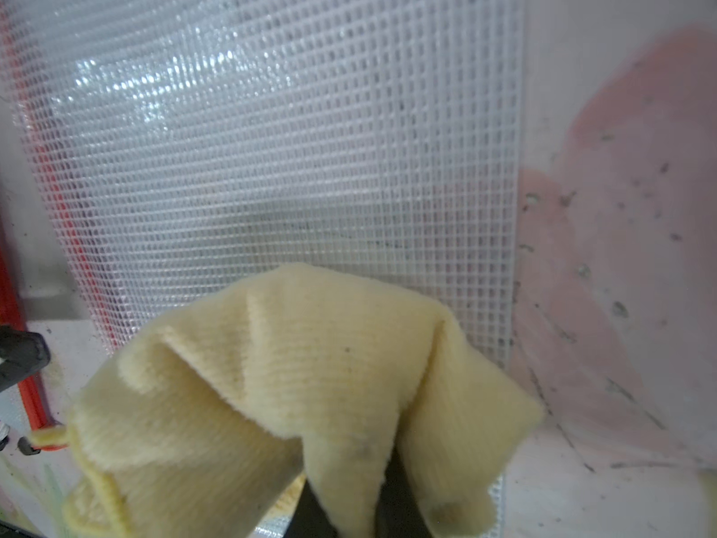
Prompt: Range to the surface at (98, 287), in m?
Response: 0.142 metres

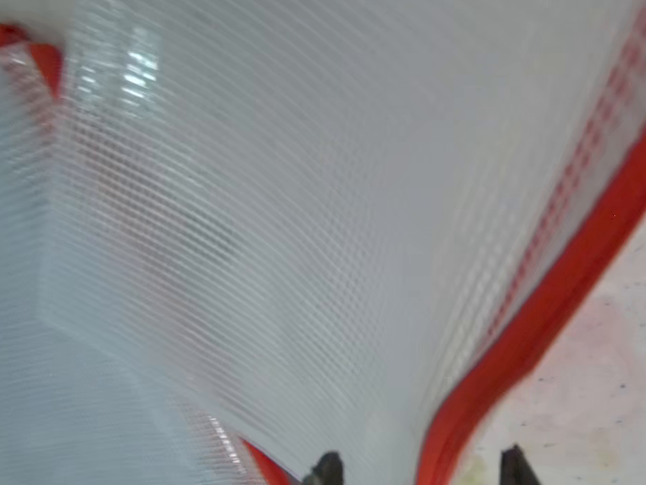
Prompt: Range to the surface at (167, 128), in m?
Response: 0.175 metres

